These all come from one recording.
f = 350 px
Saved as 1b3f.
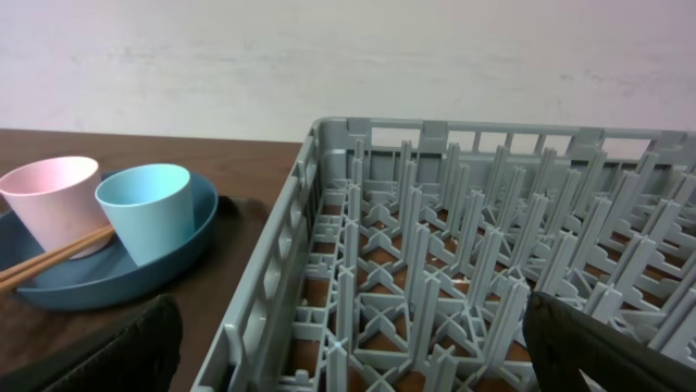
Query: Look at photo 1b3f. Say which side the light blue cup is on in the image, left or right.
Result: left
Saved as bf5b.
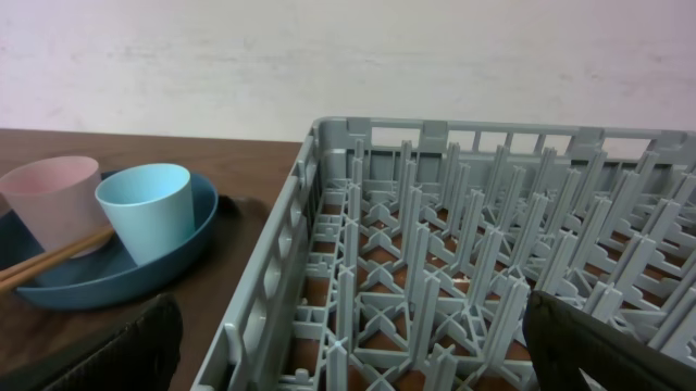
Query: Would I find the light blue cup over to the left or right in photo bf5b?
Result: left
